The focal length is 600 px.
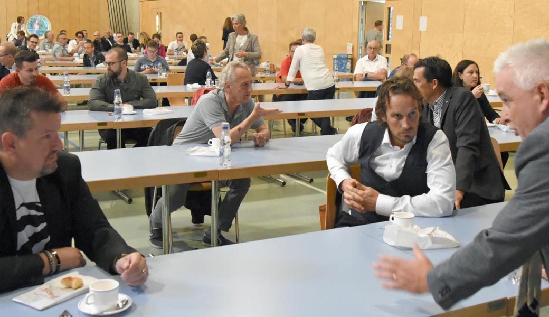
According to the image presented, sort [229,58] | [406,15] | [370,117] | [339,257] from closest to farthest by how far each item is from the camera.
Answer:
[339,257], [370,117], [229,58], [406,15]

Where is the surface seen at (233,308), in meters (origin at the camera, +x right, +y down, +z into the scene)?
(-0.12, 0.43, 1.74)

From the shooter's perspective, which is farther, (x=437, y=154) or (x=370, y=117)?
(x=370, y=117)

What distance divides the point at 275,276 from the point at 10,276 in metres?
0.81

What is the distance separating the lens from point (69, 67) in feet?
35.3

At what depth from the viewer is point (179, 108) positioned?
19.6ft

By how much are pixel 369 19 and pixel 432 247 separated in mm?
12612

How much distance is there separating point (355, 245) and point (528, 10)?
30.3ft

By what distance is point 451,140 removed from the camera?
11.9 feet

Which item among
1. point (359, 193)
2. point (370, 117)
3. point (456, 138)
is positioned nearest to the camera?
point (359, 193)

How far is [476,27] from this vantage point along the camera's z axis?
11133 mm

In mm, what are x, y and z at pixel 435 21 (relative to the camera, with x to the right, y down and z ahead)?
(3217, -2722, 11945)

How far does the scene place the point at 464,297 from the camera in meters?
1.49

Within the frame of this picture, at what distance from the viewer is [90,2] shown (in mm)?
25047

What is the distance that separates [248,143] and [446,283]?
9.32ft

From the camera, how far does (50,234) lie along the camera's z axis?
6.88 feet

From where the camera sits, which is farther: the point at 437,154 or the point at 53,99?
the point at 437,154

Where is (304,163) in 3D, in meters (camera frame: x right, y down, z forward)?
(0.19, 0.03, 3.67)

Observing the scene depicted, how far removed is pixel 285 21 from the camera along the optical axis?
16047 millimetres

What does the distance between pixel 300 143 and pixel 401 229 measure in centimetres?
207

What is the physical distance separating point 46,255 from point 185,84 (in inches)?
250

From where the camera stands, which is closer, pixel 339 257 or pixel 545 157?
pixel 545 157

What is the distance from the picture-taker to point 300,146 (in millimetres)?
4172
